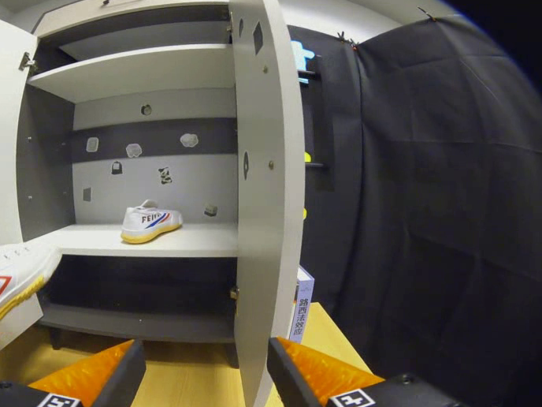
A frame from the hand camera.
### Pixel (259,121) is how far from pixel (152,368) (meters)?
0.594 m

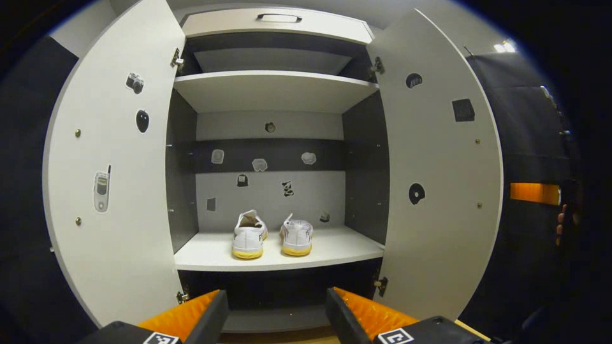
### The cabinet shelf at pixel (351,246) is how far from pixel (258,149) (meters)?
0.426 m

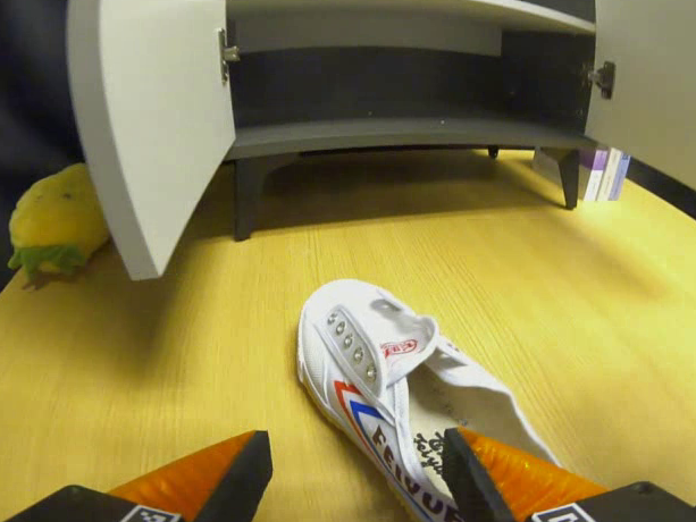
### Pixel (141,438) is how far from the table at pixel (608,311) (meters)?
0.421 m

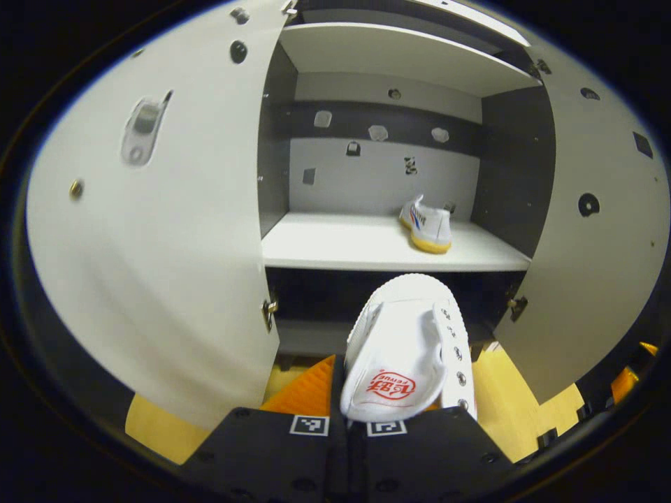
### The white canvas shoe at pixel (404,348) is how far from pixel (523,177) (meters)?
0.454 m

